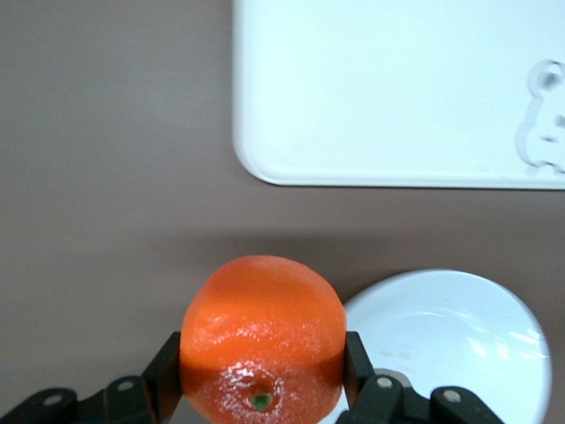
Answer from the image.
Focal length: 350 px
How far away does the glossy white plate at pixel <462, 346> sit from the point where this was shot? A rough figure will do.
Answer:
316 mm from the camera.
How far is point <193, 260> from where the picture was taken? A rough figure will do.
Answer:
Estimated at 285 mm.
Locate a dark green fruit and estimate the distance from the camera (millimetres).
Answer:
This image doesn't seem to have a dark green fruit in it.
